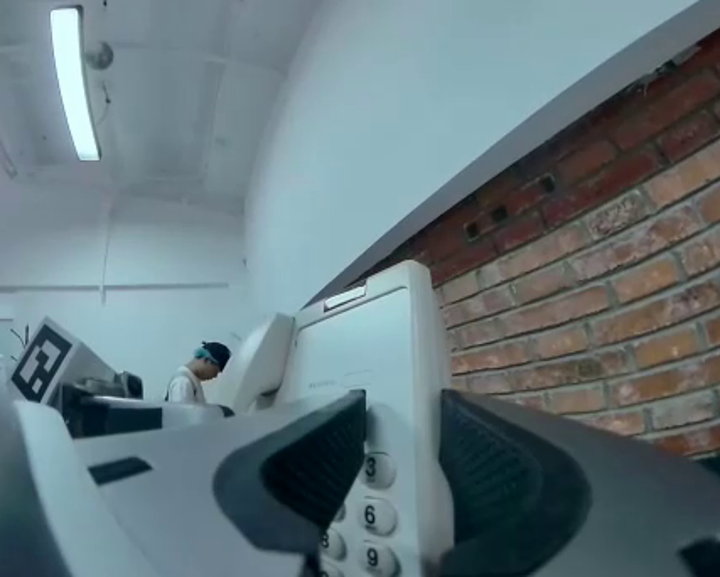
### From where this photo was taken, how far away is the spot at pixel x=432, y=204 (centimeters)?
Depth: 52.0 cm.

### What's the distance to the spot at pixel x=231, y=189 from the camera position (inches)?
Roughly 106.8 in.

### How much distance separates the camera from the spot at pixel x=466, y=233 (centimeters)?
The depth is 57.1 cm.

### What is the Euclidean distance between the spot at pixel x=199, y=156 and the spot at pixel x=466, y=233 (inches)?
Estimated: 107.7 in.

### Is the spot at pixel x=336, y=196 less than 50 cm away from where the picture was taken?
no

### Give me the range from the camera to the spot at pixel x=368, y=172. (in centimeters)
Maybe 66.9 cm.

